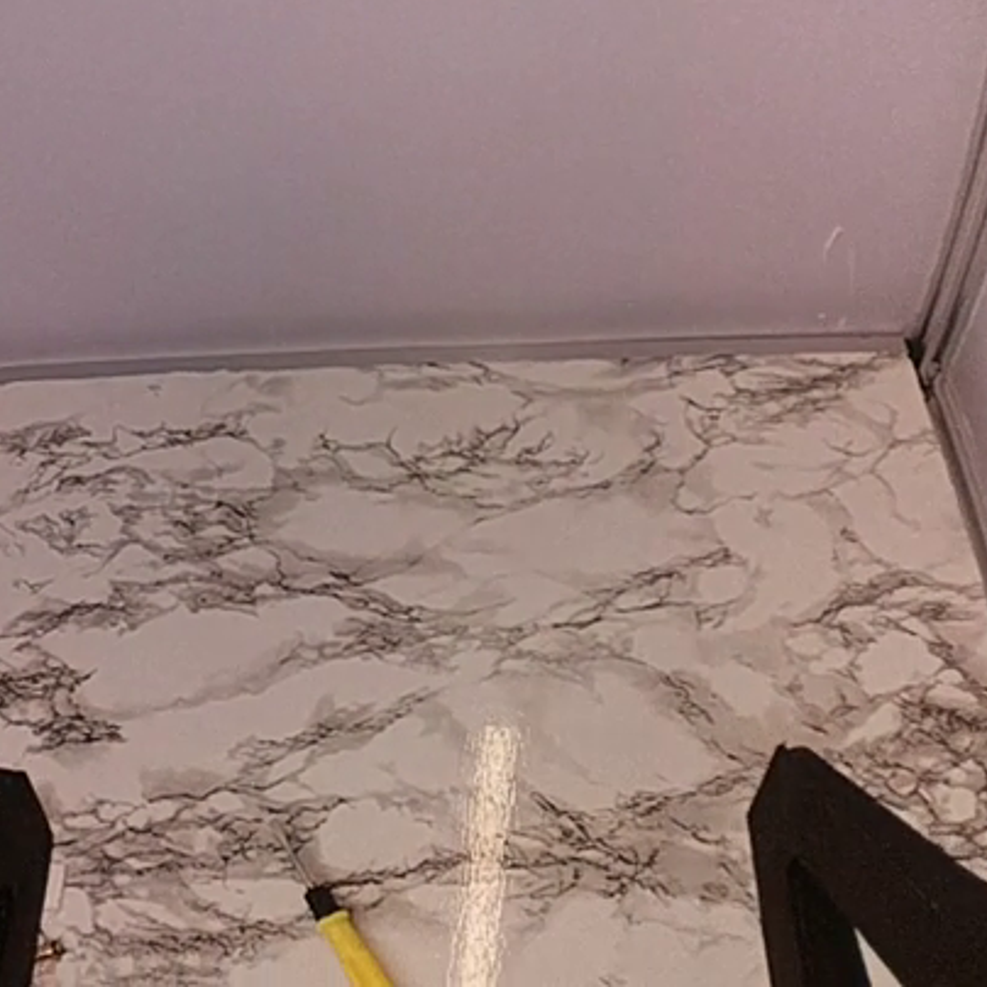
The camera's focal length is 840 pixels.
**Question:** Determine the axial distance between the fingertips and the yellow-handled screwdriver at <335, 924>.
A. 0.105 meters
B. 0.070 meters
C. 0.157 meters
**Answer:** C

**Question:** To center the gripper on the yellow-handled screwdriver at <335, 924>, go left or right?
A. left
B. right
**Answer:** A

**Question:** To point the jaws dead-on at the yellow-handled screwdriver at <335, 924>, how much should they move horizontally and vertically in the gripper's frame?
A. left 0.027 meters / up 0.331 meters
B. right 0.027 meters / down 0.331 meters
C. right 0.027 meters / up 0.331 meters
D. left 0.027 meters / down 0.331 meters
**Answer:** D

